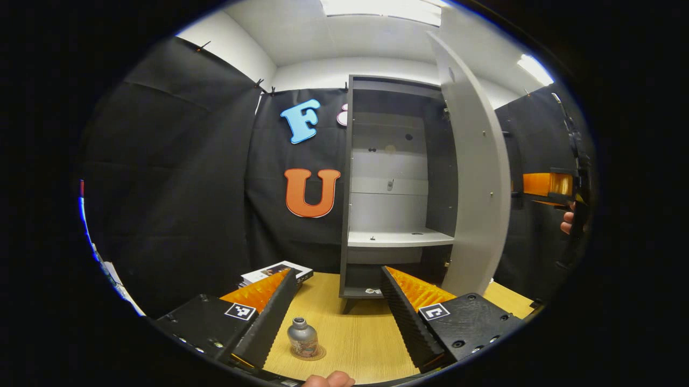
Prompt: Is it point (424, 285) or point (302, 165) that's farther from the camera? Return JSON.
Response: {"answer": "point (302, 165)"}

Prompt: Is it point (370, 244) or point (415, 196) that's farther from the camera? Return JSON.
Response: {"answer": "point (415, 196)"}

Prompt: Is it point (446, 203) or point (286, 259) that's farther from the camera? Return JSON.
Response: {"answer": "point (286, 259)"}

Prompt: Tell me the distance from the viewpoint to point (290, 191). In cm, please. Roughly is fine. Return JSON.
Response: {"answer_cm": 89}

